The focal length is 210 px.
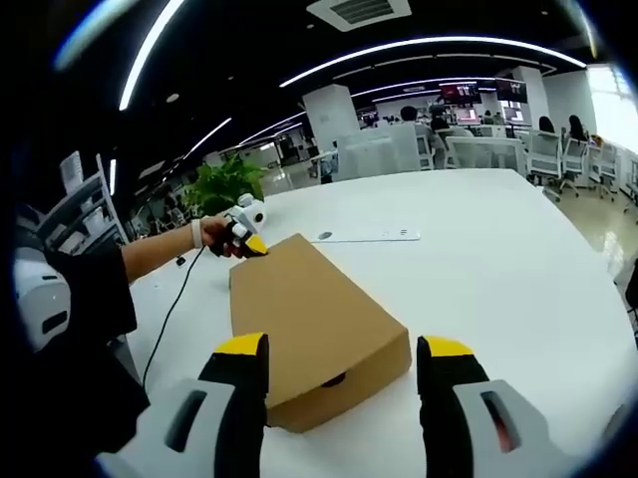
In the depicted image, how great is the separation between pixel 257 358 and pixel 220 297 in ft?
1.462

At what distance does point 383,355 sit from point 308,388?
67 millimetres

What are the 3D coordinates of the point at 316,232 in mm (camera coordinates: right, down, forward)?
(-49, -30, 600)

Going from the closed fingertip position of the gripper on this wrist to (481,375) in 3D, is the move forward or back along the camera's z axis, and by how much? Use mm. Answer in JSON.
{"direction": "back", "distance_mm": 72}

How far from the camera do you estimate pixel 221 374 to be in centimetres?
6.2

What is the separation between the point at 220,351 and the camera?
7.8 centimetres

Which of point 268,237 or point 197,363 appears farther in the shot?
point 268,237

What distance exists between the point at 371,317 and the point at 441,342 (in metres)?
0.098

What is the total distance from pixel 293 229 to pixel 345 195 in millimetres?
282

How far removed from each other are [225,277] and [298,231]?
26.3 centimetres

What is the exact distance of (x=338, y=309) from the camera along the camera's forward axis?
0.204 metres

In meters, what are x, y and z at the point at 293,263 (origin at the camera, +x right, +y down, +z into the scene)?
(-0.060, 0.030, 0.308)

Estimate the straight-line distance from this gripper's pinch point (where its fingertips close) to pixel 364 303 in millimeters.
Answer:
75

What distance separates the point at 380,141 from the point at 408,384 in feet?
3.602

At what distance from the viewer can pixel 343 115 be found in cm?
443.2

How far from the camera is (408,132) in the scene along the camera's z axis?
3.041ft

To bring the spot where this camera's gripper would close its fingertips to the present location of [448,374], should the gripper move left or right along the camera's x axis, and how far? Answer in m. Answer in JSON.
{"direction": "right", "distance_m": 0.035}

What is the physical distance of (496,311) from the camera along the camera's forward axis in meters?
0.217

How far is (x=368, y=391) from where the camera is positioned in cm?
17.1

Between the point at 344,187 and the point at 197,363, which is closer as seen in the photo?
the point at 197,363

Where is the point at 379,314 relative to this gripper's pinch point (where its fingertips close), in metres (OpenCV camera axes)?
(0.031, 0.010, 0.054)

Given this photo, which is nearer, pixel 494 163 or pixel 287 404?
pixel 287 404

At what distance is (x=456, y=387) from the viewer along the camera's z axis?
2.12 inches

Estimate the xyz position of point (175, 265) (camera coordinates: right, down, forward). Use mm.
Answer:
(-725, 103, 759)

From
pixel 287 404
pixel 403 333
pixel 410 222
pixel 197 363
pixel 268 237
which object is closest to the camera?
pixel 287 404

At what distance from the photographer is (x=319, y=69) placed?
316.7 centimetres

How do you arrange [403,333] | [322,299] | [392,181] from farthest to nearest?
[392,181]
[322,299]
[403,333]
